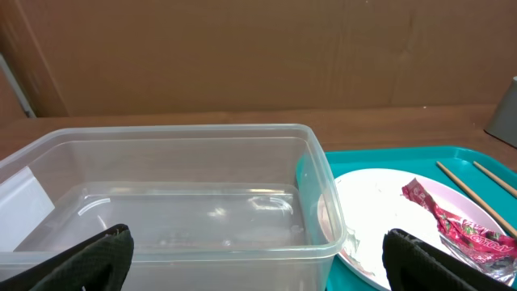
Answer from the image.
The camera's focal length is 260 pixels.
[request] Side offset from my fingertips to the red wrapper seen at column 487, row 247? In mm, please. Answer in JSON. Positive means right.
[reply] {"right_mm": 218}
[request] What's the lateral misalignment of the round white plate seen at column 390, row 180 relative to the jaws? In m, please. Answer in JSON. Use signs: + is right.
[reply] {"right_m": 0.182}
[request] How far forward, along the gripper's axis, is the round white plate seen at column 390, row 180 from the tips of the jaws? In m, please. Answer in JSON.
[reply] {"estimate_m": 0.234}
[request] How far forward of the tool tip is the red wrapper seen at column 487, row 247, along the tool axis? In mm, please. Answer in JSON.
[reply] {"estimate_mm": 110}
